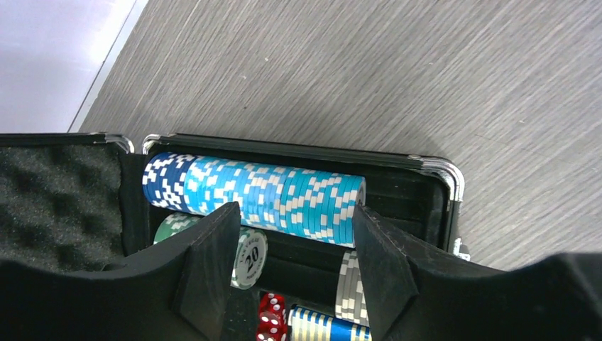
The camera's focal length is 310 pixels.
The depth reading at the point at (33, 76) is 26.0 cm.
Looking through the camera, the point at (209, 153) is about 20.4 cm away.
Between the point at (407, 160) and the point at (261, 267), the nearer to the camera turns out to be the point at (407, 160).
